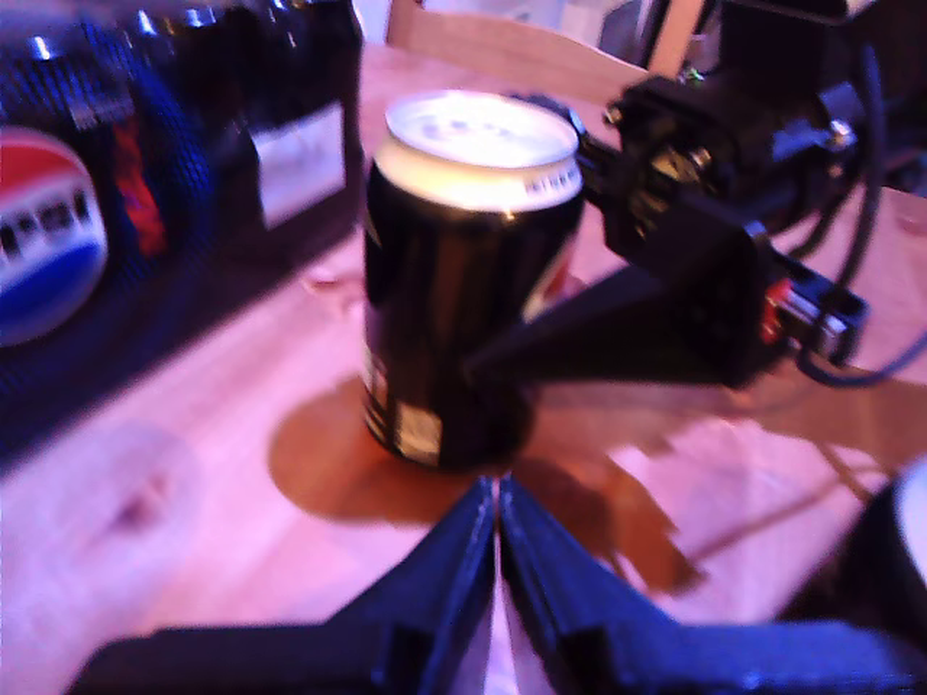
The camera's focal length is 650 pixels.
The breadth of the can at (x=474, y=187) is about 0.05 m.
